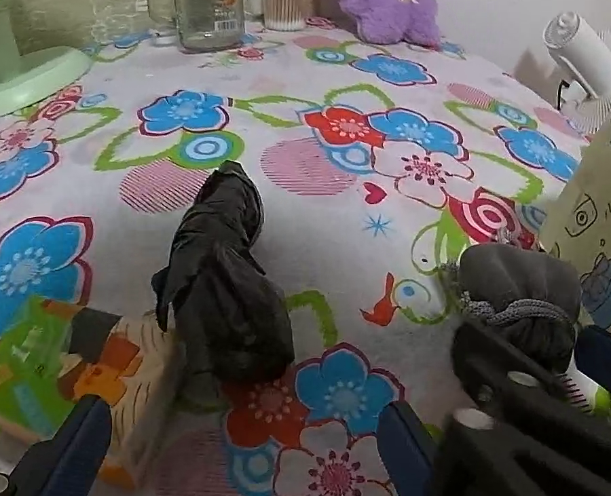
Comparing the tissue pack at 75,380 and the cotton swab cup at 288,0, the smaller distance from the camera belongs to the tissue pack.
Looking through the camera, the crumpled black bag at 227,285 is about 12.3 cm away.
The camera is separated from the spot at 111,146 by 26.9 cm.
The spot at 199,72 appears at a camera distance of 37.3 cm.
